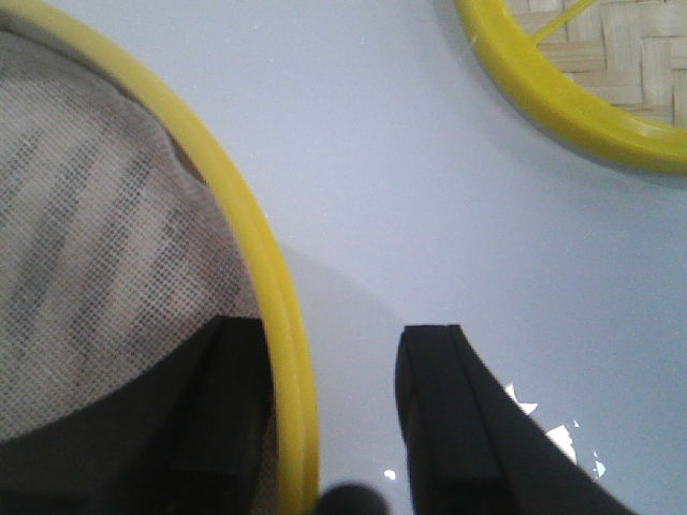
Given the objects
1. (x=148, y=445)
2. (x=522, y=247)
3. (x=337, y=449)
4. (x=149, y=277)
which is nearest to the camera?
(x=148, y=445)

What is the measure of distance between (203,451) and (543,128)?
23.3 centimetres

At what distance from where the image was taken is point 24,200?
14.0 centimetres

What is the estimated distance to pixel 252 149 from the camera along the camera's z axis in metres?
0.24

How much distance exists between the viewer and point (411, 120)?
0.25 meters

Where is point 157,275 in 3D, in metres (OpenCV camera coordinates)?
(-0.048, 0.011, 0.136)

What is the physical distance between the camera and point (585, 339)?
236mm

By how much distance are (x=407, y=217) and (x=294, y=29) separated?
109 mm

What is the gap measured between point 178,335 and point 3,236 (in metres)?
0.05

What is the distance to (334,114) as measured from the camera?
251mm

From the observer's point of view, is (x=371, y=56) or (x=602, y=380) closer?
(x=602, y=380)

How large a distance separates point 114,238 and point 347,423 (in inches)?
4.99

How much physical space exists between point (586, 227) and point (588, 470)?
106mm

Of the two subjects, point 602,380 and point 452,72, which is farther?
point 452,72

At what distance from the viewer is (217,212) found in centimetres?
13.4

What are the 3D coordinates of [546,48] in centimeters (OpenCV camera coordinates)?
(9.4, -8.6, 24.6)

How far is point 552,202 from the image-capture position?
0.823ft

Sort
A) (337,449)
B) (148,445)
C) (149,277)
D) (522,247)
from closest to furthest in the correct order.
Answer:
(148,445) → (149,277) → (337,449) → (522,247)

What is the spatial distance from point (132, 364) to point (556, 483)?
105 millimetres

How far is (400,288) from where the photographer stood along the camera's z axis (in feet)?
0.77

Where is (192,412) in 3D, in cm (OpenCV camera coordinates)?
(-2.4, 2.9, 8.5)

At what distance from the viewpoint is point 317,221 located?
237 mm

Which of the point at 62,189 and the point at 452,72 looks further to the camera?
the point at 452,72
